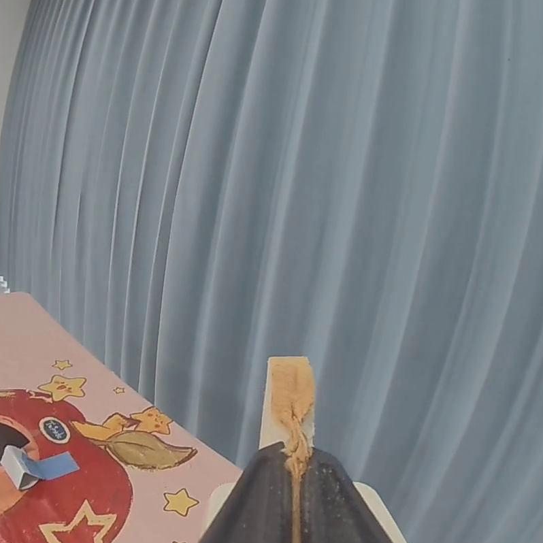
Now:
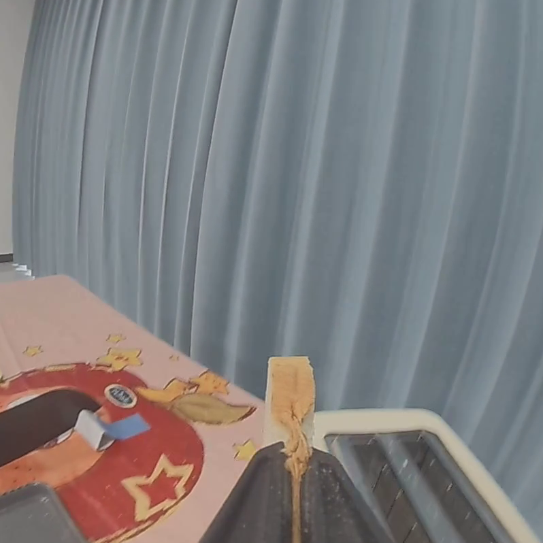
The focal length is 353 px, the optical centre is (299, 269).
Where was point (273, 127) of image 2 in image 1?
[246, 148]
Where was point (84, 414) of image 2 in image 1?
[9, 449]
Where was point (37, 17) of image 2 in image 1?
[29, 25]
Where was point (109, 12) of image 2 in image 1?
[95, 24]
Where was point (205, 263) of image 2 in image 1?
[173, 286]
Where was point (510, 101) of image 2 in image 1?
[490, 125]
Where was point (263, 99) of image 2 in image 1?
[237, 118]
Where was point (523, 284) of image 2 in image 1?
[500, 319]
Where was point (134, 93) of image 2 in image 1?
[113, 107]
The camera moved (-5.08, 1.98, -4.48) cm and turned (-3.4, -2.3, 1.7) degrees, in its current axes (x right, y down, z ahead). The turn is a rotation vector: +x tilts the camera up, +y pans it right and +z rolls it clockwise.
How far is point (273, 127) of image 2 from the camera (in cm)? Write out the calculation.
Match in image 1: (246, 148)
Lens distortion: too large to triangulate
Depth ≈ 104.2 cm
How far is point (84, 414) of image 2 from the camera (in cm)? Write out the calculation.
Match in image 1: (9, 449)
Lens distortion: too large to triangulate
Depth ≈ 38.4 cm
